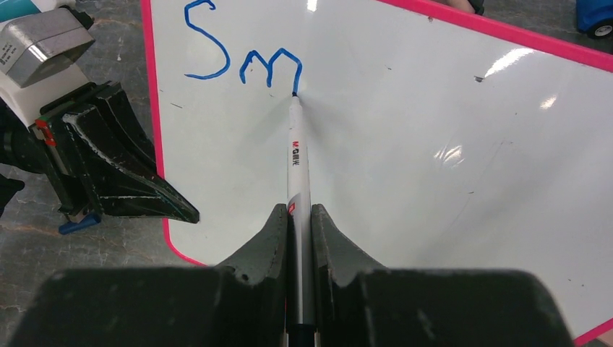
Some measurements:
Query: Determine whether the marker at column 296, row 155 is positioned at a distance of less than 9.6 cm from the camera. Yes or no?
Result: No
Query: Where along the depth axis is the mid-table whiteboard at column 448, row 130, counting from the camera, in cm?
Result: 16.7
Query: What is the depth value of the point at column 58, row 153, in cm?
Result: 21.7
Query: Tell me whether the point at column 176, row 272 is closer to the camera than the point at column 340, row 224. Yes or no?
Result: Yes
Query: ok so the point at column 463, row 197 and the point at column 108, row 229, which one is further away from the camera in this shot
Result: point at column 108, row 229
Query: I want to know how far the point at column 401, row 181 is from the camera. Report lengths in cm.
Result: 19.2
Query: Less than 38 cm between the lens and the point at column 562, row 215? Yes or no?
Result: Yes
